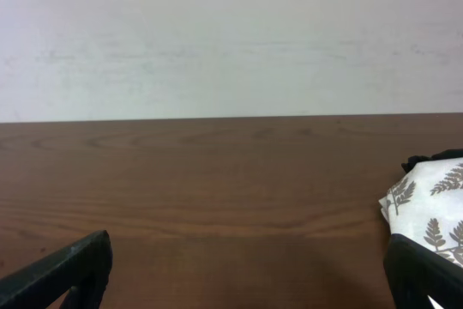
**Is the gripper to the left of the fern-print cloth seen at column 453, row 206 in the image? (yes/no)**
yes

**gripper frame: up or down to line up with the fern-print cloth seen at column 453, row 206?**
Move down.

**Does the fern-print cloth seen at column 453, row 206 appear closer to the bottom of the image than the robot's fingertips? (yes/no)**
No.

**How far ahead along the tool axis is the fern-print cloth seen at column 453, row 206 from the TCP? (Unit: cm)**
The fern-print cloth seen at column 453, row 206: 13.8 centimeters.

